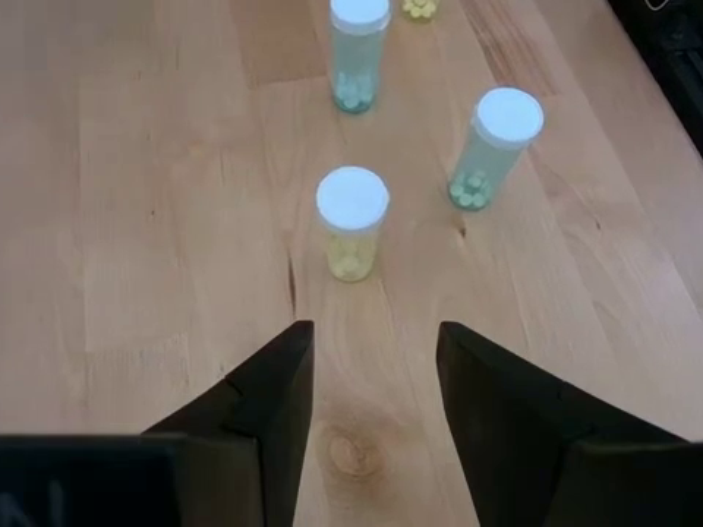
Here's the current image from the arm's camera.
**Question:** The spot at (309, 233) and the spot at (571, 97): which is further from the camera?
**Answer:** The spot at (571, 97)

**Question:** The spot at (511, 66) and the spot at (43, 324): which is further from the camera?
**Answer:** The spot at (511, 66)

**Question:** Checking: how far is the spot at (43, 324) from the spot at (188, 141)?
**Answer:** 12.1 cm

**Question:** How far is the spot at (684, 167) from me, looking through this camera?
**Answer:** 27.5 cm

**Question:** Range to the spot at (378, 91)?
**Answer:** 28.5 cm

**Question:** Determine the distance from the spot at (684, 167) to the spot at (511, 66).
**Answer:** 11.5 cm

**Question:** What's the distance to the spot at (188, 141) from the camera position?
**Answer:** 26.3 cm

